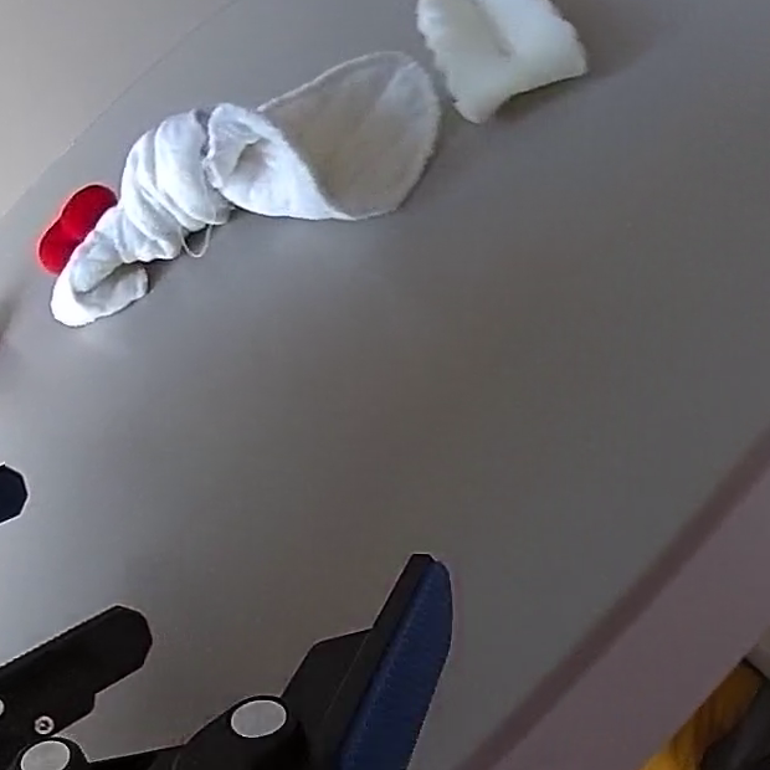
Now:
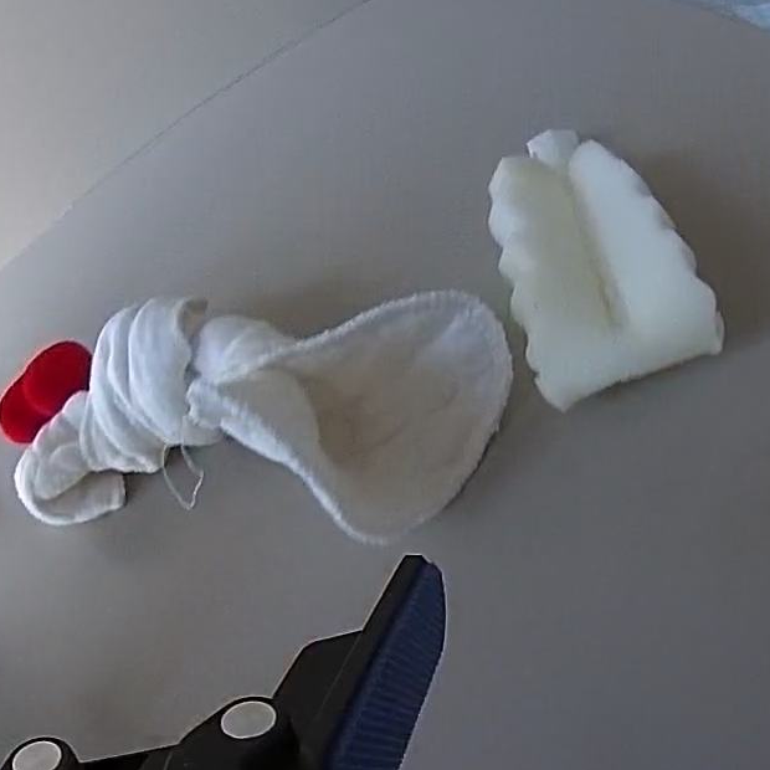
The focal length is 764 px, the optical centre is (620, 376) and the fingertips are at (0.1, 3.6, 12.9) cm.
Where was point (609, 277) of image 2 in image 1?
[500, 32]
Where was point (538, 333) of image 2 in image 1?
[452, 71]
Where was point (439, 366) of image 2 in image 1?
[388, 113]
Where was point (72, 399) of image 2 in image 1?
[104, 216]
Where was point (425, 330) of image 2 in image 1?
[375, 83]
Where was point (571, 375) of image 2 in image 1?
[479, 93]
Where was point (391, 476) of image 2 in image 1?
[359, 197]
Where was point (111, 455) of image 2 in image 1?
[139, 242]
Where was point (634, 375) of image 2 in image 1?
[525, 90]
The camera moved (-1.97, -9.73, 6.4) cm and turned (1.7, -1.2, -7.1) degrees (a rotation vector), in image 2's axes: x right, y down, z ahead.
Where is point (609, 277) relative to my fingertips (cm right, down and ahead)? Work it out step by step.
Match in image 1: (500, 32)
Lens distortion: too large to triangulate
Estimated depth ≈ 20.2 cm
Right of the camera = (x - centre x) * depth / focal length = (609 - 620) * 20.2 / 764 = -0.3 cm
Down from the camera = (y - centre y) * depth / focal length = (277 - 376) * 20.2 / 764 = -2.6 cm
From the fingertips = (right, down, depth) - fingertips = (-0.3, -2.6, 20.2) - (0.1, 3.6, 12.9) = (-0.4, -6.2, 7.3) cm
If I closed now, would that point be between the fingertips? no
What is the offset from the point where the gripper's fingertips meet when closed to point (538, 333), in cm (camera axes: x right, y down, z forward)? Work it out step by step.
Match in image 1: (452, 71)
Lens distortion: too large to triangulate
Estimated depth ≈ 19.5 cm
Right of the camera = (x - centre x) * depth / focal length = (538 - 620) * 19.5 / 764 = -2.1 cm
Down from the camera = (y - centre y) * depth / focal length = (333 - 376) * 19.5 / 764 = -1.1 cm
From the fingertips = (right, down, depth) - fingertips = (-2.1, -1.1, 19.5) - (0.1, 3.6, 12.9) = (-2.2, -4.7, 6.6) cm
If I closed now, would that point be between the fingertips? no
